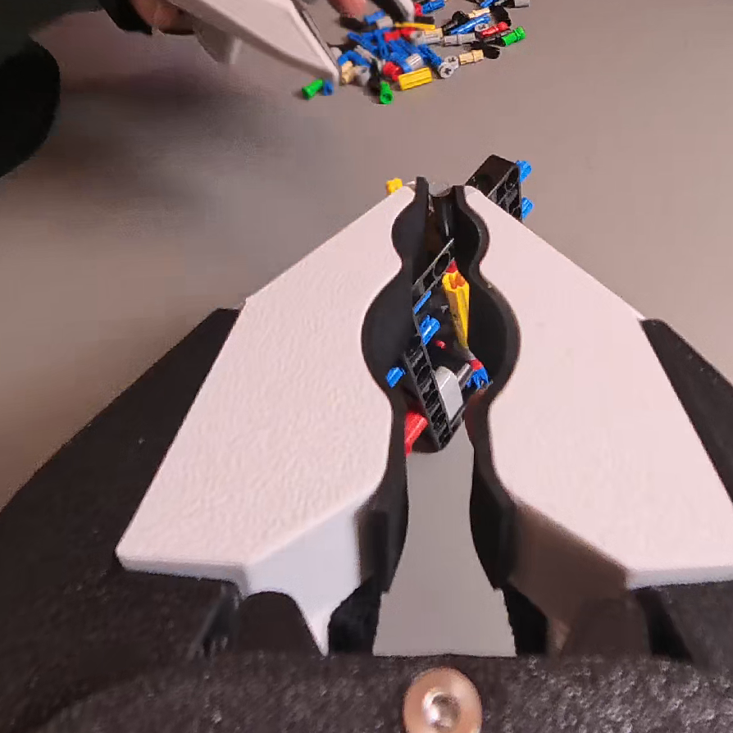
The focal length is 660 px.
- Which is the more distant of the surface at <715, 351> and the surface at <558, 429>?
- The surface at <715, 351>.
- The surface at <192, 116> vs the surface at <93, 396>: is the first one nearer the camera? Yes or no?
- No.
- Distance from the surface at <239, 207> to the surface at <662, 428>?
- 25.9 cm.
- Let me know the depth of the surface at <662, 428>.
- 7.6 cm.
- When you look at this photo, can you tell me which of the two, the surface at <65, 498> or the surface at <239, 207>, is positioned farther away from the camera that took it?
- The surface at <239, 207>.
